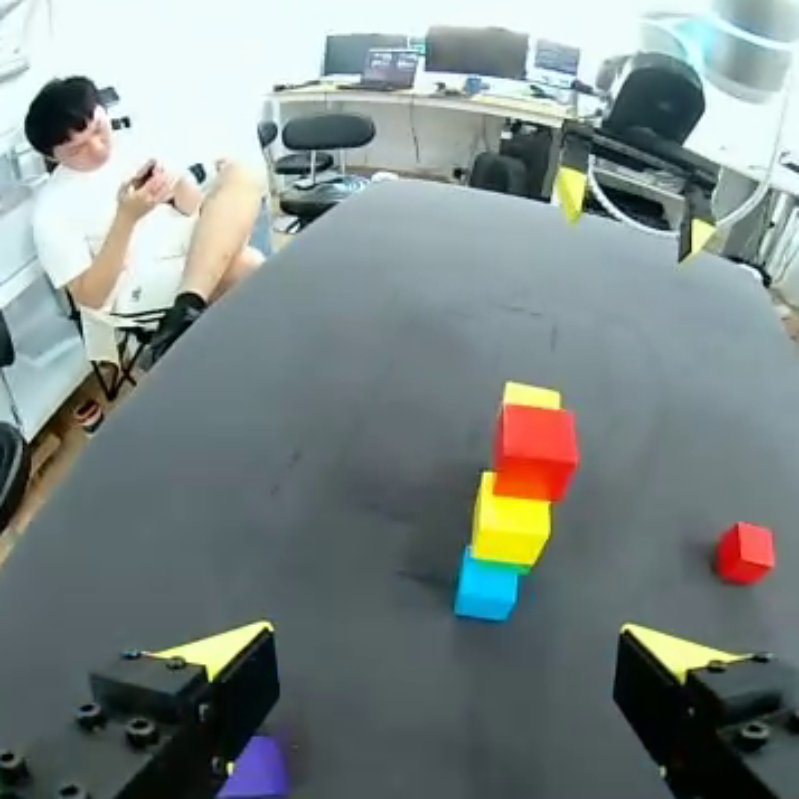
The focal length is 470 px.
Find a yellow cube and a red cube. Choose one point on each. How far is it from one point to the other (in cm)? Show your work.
Yellow cube: pixel (509, 529), depth ~ 19.6 cm
Red cube: pixel (536, 448), depth ~ 18.6 cm
Difference in the image plane ~ 3.5 cm
Depth difference = 19.6 - 18.6 = 1.0 cm
Total distance = sqrt(difference in the image plane**2 + depth difference**2) = sqrt(3.5**2 + 1.0**2) = 3.6 cm
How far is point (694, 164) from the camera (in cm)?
28.6
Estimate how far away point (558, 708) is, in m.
0.229
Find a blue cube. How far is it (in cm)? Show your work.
Pixel: (484, 583)
Opposite edges: (460, 582), (517, 591)
Size in pixels = sqrt((517 - 460)**2 + (591 - 582)**2) = 58 px
True size ~ 3.1 cm
Depth = focal length * true size / size in pixels = 470 * 3.1 / 58 = 25.1 cm
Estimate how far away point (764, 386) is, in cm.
43.4
